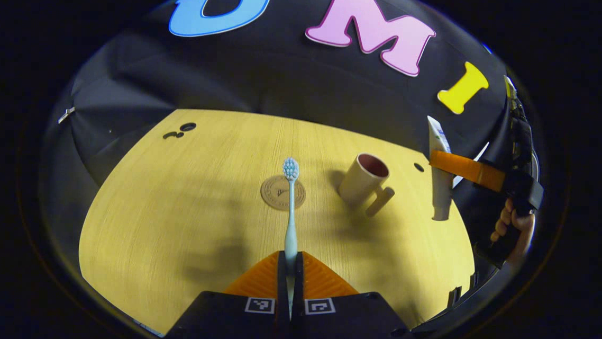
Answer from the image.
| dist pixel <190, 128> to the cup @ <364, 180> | 48.6 cm |
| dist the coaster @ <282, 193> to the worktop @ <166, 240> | 24.2 cm |
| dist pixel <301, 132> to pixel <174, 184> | 39.3 cm |
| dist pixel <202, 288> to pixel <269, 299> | 19.5 cm |
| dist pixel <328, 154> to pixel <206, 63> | 47.4 cm |
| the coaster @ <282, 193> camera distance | 32.7 cm |
